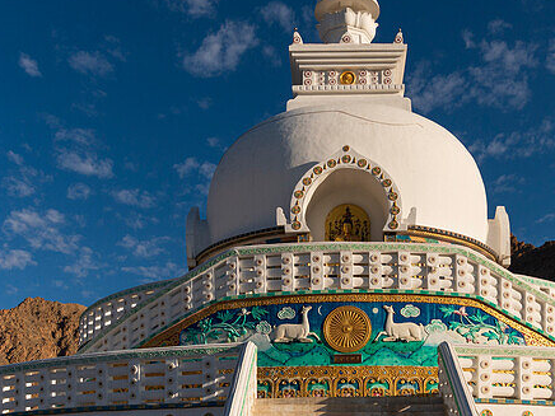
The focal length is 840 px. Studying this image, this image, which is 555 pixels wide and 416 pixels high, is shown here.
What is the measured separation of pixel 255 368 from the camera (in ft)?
55.7

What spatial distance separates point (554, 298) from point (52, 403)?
41.0ft

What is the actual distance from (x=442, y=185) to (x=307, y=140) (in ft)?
14.5

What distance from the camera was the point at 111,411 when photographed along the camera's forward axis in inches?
689

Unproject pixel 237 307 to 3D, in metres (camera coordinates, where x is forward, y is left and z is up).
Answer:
(20.12, 0.93, -2.38)

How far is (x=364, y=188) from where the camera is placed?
2518 cm

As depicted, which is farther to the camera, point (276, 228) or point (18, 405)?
point (276, 228)

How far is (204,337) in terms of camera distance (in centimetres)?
2046

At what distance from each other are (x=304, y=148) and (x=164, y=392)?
11.1 m

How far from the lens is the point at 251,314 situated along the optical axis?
19.9 meters

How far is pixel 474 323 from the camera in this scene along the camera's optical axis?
19.5 metres

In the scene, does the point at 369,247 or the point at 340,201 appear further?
the point at 340,201

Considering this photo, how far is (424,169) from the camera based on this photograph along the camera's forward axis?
2602 centimetres

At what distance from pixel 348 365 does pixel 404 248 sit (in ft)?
10.3

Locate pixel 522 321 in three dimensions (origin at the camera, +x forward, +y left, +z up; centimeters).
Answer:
(2044, -611, -281)

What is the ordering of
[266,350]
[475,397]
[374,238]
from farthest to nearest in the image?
[374,238], [266,350], [475,397]

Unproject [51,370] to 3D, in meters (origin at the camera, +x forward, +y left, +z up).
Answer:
(18.75, 4.92, -3.59)

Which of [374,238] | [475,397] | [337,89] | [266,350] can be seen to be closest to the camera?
[475,397]

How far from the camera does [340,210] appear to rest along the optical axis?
25517 mm

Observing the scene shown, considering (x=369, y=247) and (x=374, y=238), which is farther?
(x=374, y=238)

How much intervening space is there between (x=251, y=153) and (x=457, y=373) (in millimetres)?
13806

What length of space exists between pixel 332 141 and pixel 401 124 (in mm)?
2512

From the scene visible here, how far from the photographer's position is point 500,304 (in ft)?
66.1
